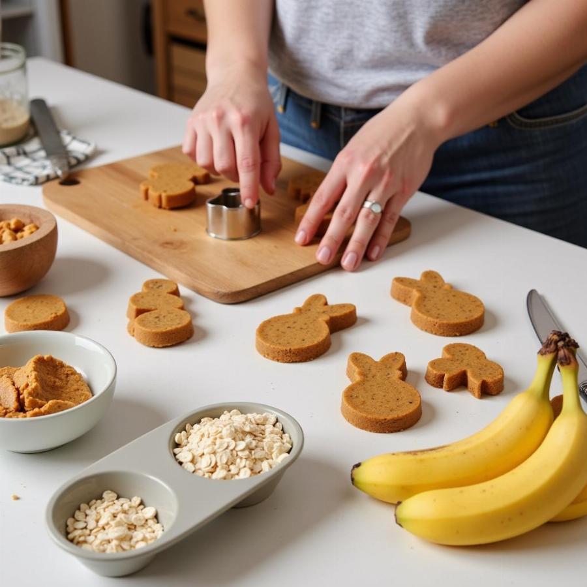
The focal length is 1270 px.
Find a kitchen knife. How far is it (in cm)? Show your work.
Position in the image: (50, 137)
Edges: (35, 99), (65, 177)
Size in the image = sqrt((65 - 35)^2 + (177 - 99)^2) = 84 px
True size ≈ 11.0 cm
Distance = focal length * true size / size in the image = 1270 * 11.0 / 84 = 166.3 cm
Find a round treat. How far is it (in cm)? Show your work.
Position in the image: (36, 314)
Edges: (4, 316), (67, 312)
Size in the image = sqrt((67 - 4)^2 + (316 - 312)^2) = 63 px
True size ≈ 6.1 cm
Distance = focal length * true size / size in the image = 1270 * 6.1 / 63 = 123.0 cm
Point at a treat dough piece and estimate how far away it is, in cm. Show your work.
Position in the image: (304, 330)
Edges: (257, 349), (355, 308)
Size in the image = sqrt((355 - 257)^2 + (349 - 308)^2) = 106 px
True size ≈ 10.1 cm
Distance = focal length * true size / size in the image = 1270 * 10.1 / 106 = 121.0 cm
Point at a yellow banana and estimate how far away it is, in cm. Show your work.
Position in the image: (468, 450)
Edges: (374, 497), (548, 403)
Size in the image = sqrt((548 - 374)^2 + (497 - 403)^2) = 198 px
True size ≈ 15.3 cm
Distance = focal length * true size / size in the image = 1270 * 15.3 / 198 = 98.1 cm
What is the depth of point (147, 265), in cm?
136.2
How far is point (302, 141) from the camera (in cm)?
172.9
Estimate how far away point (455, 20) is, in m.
1.505
